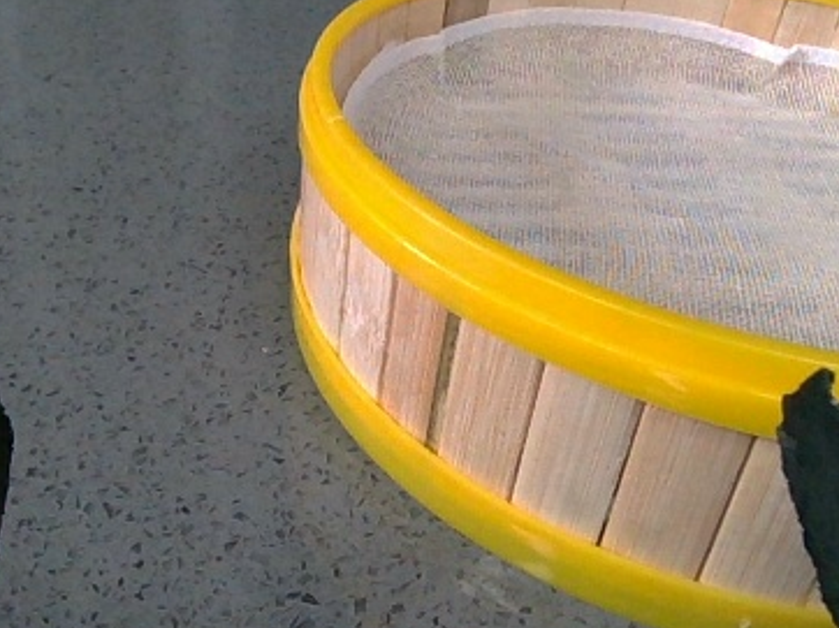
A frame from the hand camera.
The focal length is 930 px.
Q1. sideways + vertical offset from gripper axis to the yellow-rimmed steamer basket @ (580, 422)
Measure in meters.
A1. Aligning the claw with the yellow-rimmed steamer basket @ (580, 422) in the gripper's own frame takes 0.040 m right and 0.043 m down.

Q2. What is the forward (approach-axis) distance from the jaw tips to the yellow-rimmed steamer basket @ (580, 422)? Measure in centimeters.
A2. Along the gripper's pointing direction, the yellow-rimmed steamer basket @ (580, 422) lies ahead of the fingertips by 4.7 cm.

